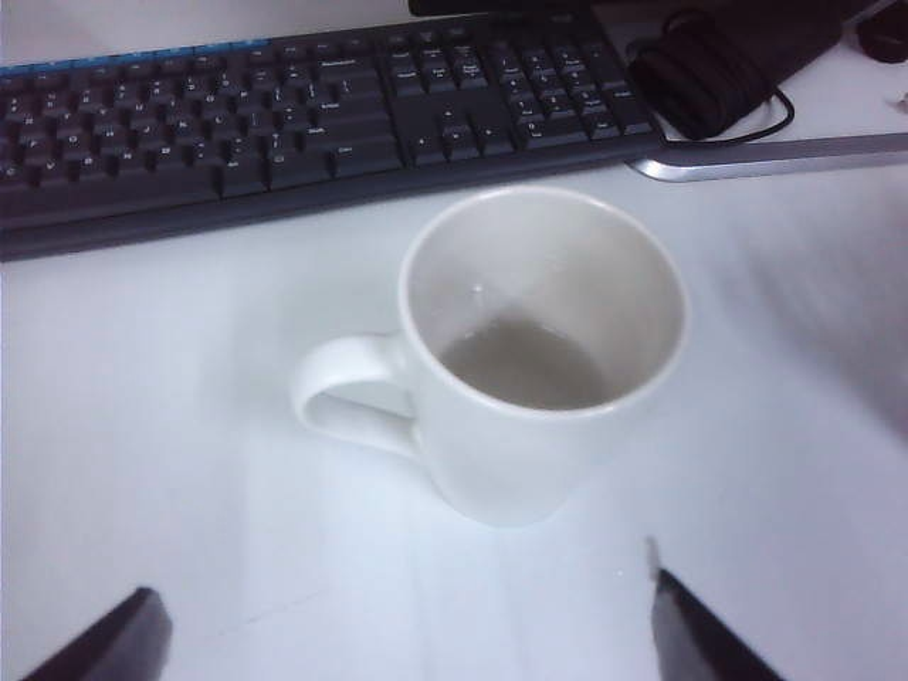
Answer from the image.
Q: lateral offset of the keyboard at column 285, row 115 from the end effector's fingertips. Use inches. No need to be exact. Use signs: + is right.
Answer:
-4
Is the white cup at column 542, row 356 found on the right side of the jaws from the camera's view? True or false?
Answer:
true
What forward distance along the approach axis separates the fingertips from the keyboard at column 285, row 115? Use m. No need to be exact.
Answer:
0.31
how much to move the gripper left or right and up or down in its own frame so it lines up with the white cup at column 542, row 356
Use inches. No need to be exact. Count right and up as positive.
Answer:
(2, -2)
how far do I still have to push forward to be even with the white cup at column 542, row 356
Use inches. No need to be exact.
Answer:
7
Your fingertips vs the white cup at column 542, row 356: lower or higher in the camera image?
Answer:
lower
